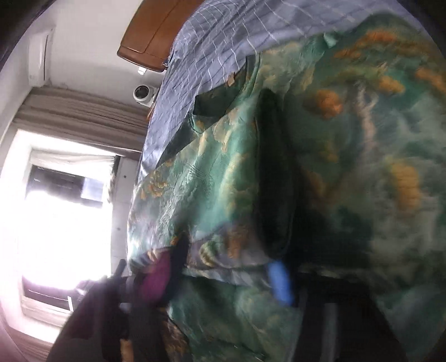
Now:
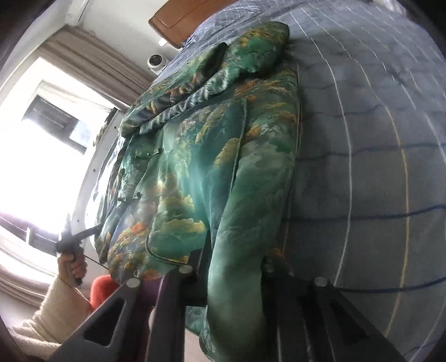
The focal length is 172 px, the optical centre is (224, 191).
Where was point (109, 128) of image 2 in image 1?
[119, 180]
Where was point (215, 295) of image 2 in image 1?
moved
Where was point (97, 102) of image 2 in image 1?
[96, 153]
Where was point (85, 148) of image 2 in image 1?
[101, 203]
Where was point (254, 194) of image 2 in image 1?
moved
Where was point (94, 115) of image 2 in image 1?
[99, 167]
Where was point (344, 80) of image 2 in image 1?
out of view
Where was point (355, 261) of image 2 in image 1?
out of view
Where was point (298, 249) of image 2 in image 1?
out of view
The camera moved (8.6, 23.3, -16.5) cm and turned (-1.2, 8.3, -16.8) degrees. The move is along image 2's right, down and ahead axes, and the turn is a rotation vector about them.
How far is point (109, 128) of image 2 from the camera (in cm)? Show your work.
Same point in image 1: (119, 180)
Lens distortion: too large to triangulate
Estimated depth ≈ 166.5 cm
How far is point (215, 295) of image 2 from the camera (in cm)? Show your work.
Same point in image 1: it moved, so can't triangulate
Estimated depth ≈ 6.9 cm
